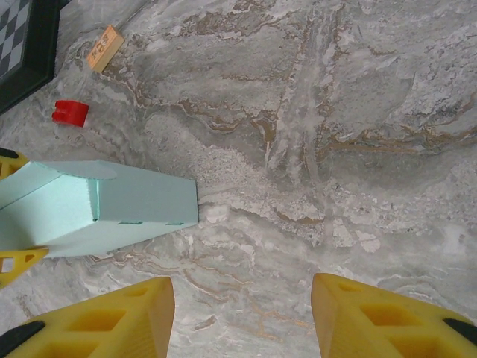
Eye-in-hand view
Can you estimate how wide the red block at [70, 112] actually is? Roughly 1.3 inches.
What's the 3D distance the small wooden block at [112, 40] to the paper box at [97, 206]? Looks like 11.5 inches.
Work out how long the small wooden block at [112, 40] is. close to 2.4 inches
